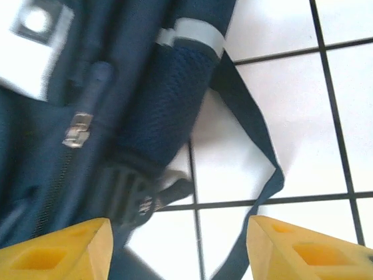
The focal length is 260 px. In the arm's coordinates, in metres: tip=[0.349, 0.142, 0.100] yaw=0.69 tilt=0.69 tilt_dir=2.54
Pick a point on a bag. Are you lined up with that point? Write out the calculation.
Bag: pixel (60, 104)
Spot straight below the gripper: (209, 209)
Offset right in the image ≈ -0.070 m
Offset up in the image ≈ 0.061 m
Image right, in the arm's axes = (cos(yaw), sin(yaw)) = (cos(0.69), sin(0.69)) = (0.771, 0.637)
Image up, in the arm's axes = (-sin(yaw), cos(yaw)) = (-0.637, 0.771)
Move = offset right × image right + offset up × image up = -0.070 × (0.771, 0.637) + 0.061 × (-0.637, 0.771) = (-0.093, 0.002) m
New position = tip + move = (0.349, 0.142) + (-0.093, 0.002) = (0.256, 0.144) m
Distance to move = √((-0.093)² + 0.002²) = 0.093 m
Lined up (within 0.02 m)? 0.093 ≥ 0.02, so no
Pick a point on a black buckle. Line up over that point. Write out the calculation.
Black buckle: pixel (127, 195)
Spot straight below the gripper: (209, 209)
Offset right in the image ≈ -0.035 m
Offset up in the image ≈ 0.012 m
Image right, in the arm's axes = (cos(yaw), sin(yaw)) = (cos(0.69), sin(0.69)) = (0.771, 0.637)
Image up, in the arm's axes = (-sin(yaw), cos(yaw)) = (-0.637, 0.771)
Move = offset right × image right + offset up × image up = -0.035 × (0.771, 0.637) + 0.012 × (-0.637, 0.771) = (-0.035, -0.013) m
New position = tip + move = (0.349, 0.142) + (-0.035, -0.013) = (0.314, 0.129) m
Distance to move = √((-0.035)² + (-0.013)²) = 0.037 m
Lined up before moving (within 0.02 m)? 0.037 ≥ 0.02, so no
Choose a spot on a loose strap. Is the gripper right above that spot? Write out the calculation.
Loose strap: pixel (263, 136)
Spot straight below the gripper: (209, 209)
Offset right in the image ≈ 0.039 m
Offset up in the image ≈ 0.048 m
Image right, in the arm's axes = (cos(yaw), sin(yaw)) = (cos(0.69), sin(0.69)) = (0.771, 0.637)
Image up, in the arm's axes = (-sin(yaw), cos(yaw)) = (-0.637, 0.771)
Move = offset right × image right + offset up × image up = 0.039 × (0.771, 0.637) + 0.048 × (-0.637, 0.771) = (-0.001, 0.062) m
New position = tip + move = (0.349, 0.142) + (-0.001, 0.062) = (0.348, 0.204) m
Distance to move = √((-0.001)² + 0.062²) = 0.062 m
Lined up (within 0.02 m)? 0.062 ≥ 0.02, so no
